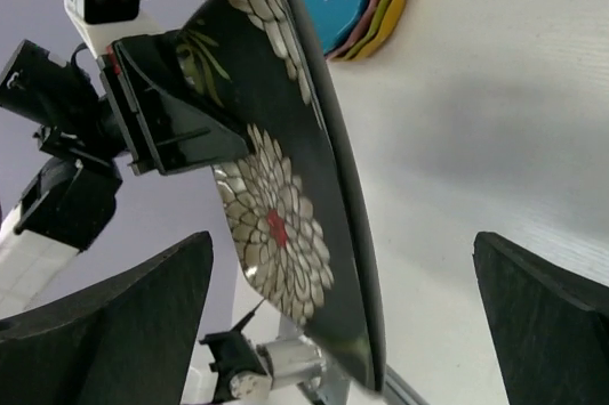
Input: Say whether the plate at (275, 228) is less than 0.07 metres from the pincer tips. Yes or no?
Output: No
